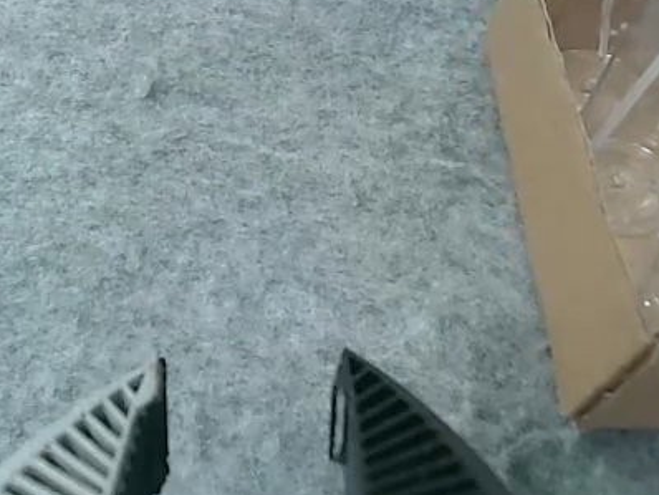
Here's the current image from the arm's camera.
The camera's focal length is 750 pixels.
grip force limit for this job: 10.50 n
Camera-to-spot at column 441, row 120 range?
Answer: ~27.5cm
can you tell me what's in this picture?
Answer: two ribbed gripper fingers are open over a mottled grey felt-like surface, with a cardboard box holding clear plastic items on the right.
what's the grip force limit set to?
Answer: the grip force limit is 10.50 n.
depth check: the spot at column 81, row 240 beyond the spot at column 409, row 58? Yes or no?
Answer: no
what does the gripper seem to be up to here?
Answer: probably picking or placing items, nothing held yet
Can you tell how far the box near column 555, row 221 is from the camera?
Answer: ~22.1cm
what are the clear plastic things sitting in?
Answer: a cardboard box
